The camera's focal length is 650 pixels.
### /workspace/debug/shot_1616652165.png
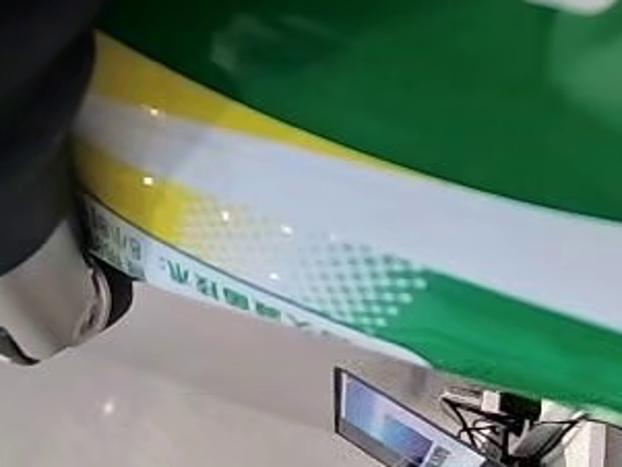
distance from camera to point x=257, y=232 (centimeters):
8.0
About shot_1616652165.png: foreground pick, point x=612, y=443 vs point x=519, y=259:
point x=519, y=259
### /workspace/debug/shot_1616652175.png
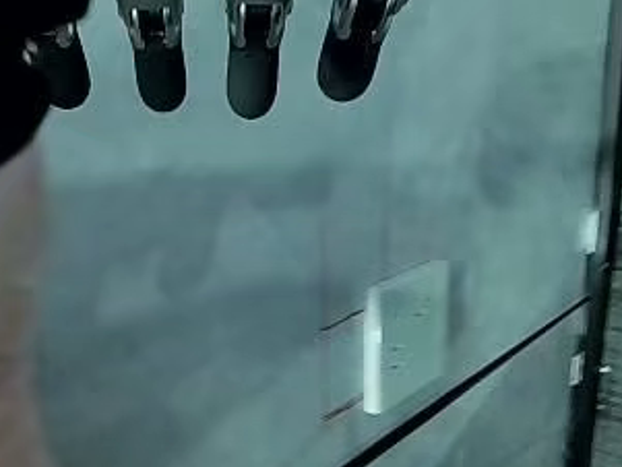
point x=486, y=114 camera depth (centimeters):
51.4
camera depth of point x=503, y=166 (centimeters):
54.9
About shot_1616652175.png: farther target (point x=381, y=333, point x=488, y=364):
point x=488, y=364
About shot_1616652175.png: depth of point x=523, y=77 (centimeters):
54.7
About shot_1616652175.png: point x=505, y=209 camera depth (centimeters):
56.7
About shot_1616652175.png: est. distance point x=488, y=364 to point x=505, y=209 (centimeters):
13.6
